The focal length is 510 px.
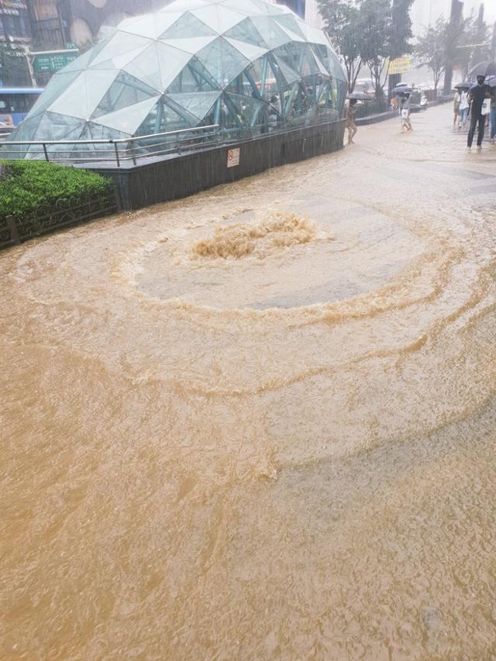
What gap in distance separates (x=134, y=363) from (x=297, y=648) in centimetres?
295

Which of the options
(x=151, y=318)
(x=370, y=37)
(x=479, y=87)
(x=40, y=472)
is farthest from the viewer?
(x=370, y=37)

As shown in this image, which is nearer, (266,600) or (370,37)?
(266,600)

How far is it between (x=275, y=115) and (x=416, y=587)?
16.3m

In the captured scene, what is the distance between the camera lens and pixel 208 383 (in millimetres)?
4234

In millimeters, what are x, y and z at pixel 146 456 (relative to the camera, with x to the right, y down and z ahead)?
(-677, 840, 3422)

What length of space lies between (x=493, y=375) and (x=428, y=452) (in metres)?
1.24

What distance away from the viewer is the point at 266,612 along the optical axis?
2334 mm

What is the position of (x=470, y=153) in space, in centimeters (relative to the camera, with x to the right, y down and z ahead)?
(688, -550, 1584)

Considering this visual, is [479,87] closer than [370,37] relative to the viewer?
Yes

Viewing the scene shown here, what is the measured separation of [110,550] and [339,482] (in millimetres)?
1360

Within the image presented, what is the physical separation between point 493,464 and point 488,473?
0.10m

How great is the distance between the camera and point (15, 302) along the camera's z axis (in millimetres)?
6238

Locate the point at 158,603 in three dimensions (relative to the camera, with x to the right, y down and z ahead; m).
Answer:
(-0.42, 1.28, 2.41)

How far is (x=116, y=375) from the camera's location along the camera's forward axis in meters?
4.45

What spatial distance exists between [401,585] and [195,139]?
12.6 metres

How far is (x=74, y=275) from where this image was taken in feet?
23.2

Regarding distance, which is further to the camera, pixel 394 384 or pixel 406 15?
pixel 406 15

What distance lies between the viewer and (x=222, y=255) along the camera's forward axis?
301 inches

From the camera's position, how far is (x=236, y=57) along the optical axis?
49.6ft

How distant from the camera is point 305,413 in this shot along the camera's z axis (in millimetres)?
3781

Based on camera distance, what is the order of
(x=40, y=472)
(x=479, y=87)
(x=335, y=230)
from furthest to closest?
(x=479, y=87)
(x=335, y=230)
(x=40, y=472)

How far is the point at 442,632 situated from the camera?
220 cm
